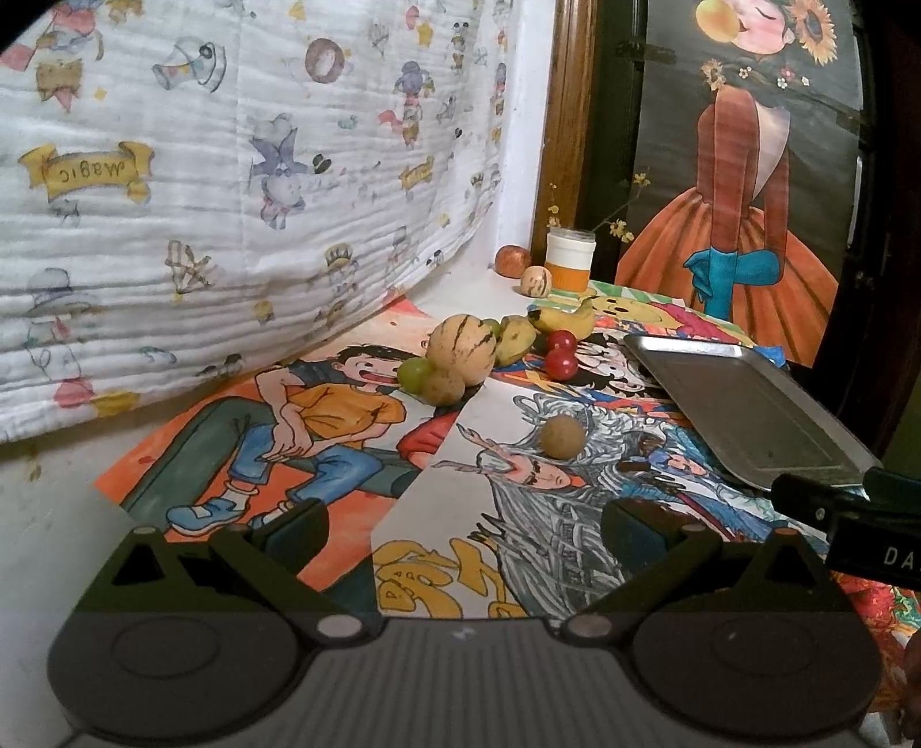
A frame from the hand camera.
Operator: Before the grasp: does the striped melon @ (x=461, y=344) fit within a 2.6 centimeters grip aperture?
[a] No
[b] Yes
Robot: [a]
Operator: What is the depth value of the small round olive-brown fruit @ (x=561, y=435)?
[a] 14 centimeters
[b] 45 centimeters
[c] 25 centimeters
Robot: [c]
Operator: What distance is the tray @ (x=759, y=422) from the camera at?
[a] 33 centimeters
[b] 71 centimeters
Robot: [a]
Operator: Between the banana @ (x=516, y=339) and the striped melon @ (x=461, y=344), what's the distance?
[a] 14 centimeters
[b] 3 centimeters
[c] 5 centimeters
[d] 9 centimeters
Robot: [d]
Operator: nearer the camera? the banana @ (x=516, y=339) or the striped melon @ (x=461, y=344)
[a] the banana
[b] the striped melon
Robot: [b]
